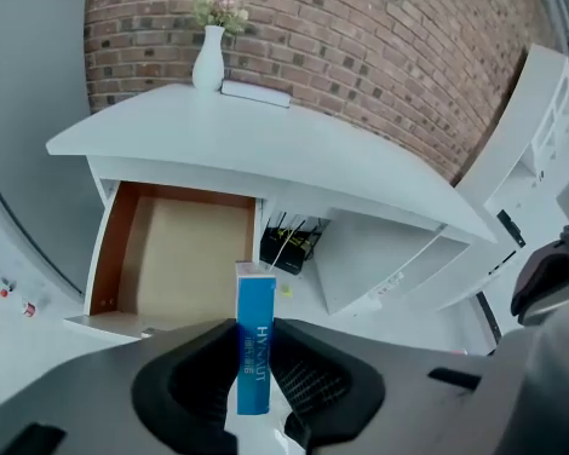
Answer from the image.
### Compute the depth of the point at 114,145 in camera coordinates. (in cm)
16.1cm

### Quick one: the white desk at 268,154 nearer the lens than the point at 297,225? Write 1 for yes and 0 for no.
1

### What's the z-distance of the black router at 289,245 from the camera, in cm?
120.0cm

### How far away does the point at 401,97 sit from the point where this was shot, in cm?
76.4cm

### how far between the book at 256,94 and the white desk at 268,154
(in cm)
44.0cm

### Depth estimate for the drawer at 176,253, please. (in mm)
379mm

